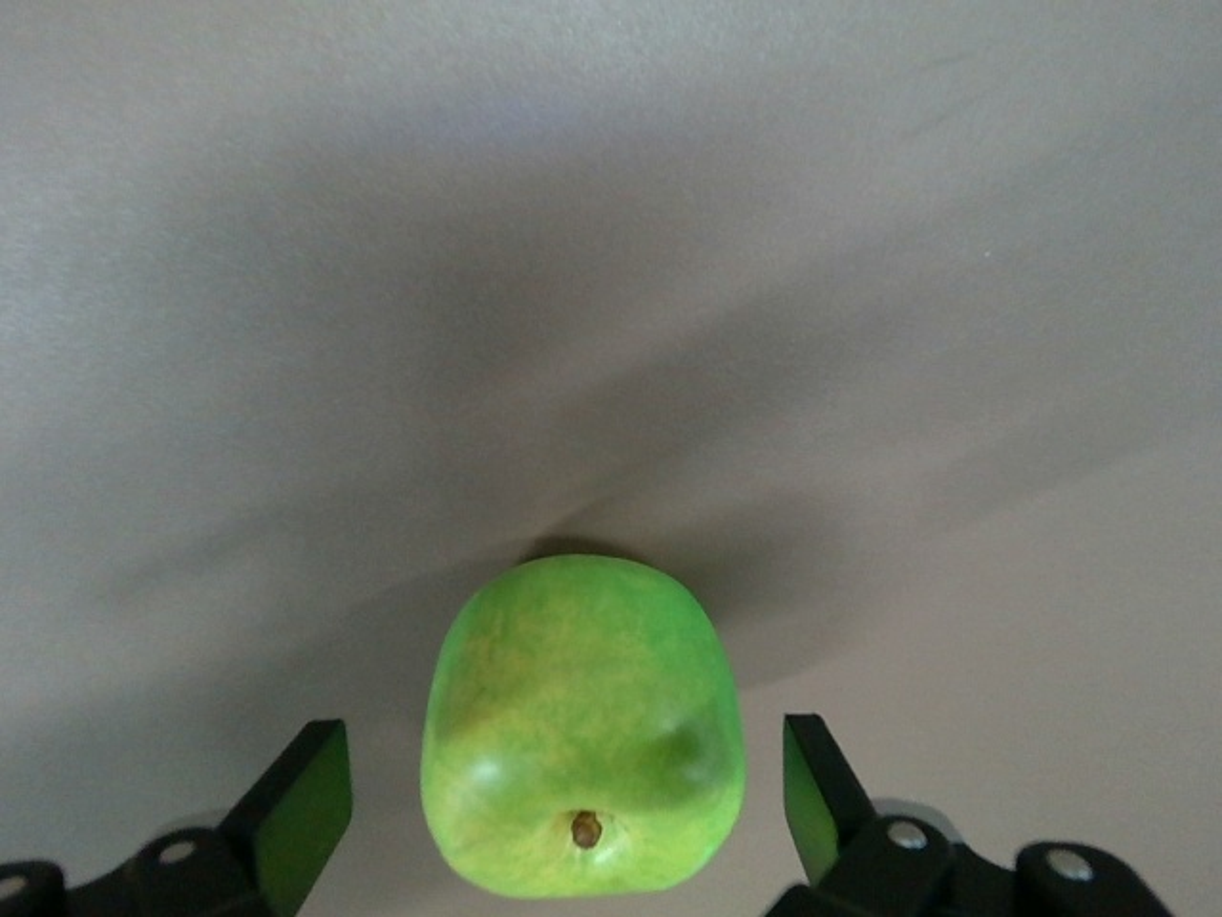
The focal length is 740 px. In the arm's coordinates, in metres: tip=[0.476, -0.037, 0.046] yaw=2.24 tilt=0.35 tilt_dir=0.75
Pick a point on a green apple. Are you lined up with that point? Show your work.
Green apple: at (583, 759)
Where the gripper would land: (566, 730)
Offset right in the image ≈ 0.004 m
Offset up in the image ≈ 0.003 m
Image right, in the arm's axes = (cos(yaw), sin(yaw)) = (cos(2.24), sin(2.24)) = (-0.620, 0.784)
Image up, in the arm's axes = (-sin(yaw), cos(yaw)) = (-0.784, -0.620)
Move = offset right × image right + offset up × image up = 0.004 × (-0.620, 0.784) + 0.003 × (-0.784, -0.620) = (-0.005, 0.001) m
Target = tip + move = (0.476, -0.037) + (-0.005, 0.001) = (0.471, -0.036) m
Length of the move = √((-0.005)² + 0.001²) = 0.005 m
Lined up (within 0.02 m)? 0.005 < 0.02, so yes
